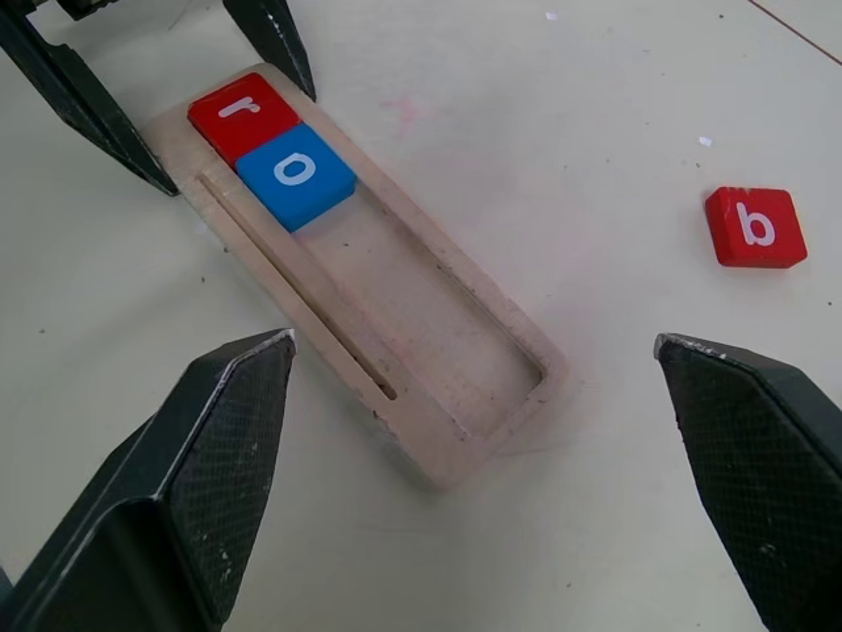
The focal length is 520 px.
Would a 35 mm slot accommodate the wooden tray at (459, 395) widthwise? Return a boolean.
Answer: false
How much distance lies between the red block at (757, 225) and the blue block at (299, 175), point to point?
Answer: 169 mm
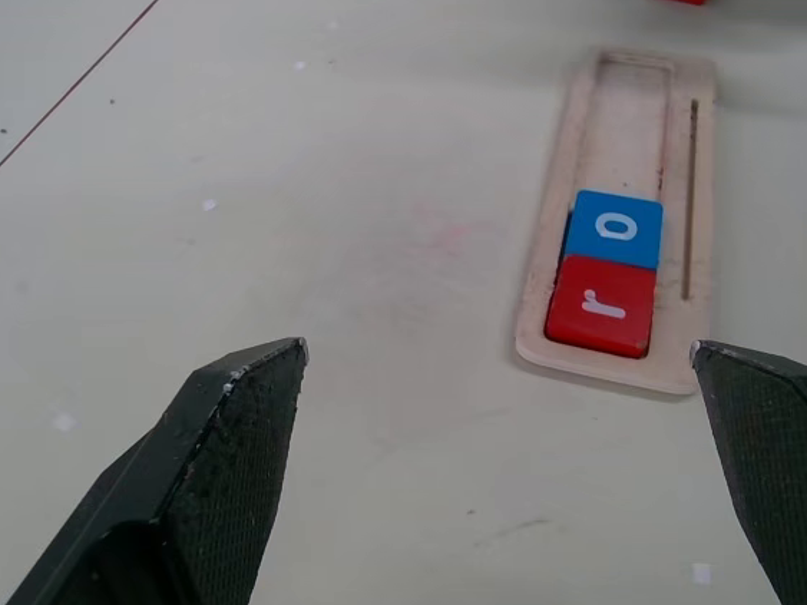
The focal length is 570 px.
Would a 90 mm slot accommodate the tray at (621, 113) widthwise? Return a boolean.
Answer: true
